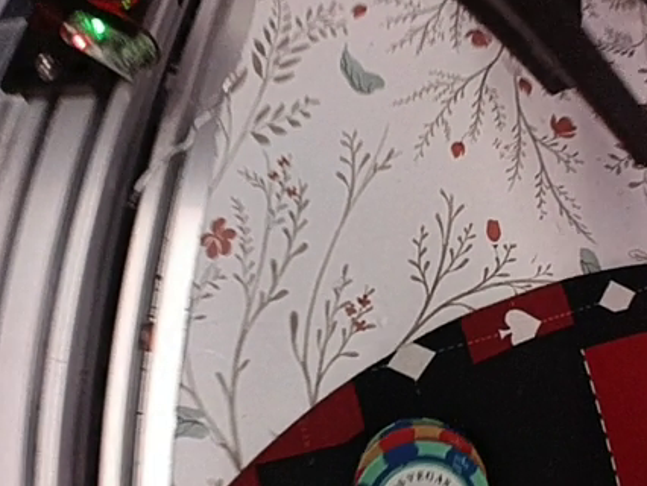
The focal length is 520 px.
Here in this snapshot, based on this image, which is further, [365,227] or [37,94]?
[37,94]

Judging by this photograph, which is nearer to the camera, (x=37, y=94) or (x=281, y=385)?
(x=281, y=385)

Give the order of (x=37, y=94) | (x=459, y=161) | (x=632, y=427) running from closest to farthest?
(x=632, y=427)
(x=459, y=161)
(x=37, y=94)

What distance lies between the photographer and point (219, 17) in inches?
9.26

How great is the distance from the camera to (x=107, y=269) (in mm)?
209

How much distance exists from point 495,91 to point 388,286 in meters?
0.098

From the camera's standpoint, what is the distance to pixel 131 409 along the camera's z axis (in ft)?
0.638

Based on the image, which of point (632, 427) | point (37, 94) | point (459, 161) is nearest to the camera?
point (632, 427)

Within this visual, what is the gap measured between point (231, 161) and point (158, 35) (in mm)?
88

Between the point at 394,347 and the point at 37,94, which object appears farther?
the point at 37,94

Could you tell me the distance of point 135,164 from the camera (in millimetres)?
224

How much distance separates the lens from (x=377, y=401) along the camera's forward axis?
0.559 feet

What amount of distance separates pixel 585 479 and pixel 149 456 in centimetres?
16.0

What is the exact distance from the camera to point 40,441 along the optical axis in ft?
0.582

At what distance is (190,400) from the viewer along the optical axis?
0.178m

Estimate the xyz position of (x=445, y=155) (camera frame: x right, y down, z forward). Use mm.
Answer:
(48, -35, 199)

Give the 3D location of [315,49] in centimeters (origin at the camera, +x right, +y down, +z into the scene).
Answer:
(-0.5, -8.6, 22.0)

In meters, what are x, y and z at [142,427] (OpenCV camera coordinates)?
(-0.069, 0.067, 0.178)

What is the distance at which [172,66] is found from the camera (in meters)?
0.241

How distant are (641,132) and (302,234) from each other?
0.123 meters

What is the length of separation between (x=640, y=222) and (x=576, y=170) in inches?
1.37

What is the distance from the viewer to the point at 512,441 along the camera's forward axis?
16.2 cm

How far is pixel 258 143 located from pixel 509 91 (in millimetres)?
108
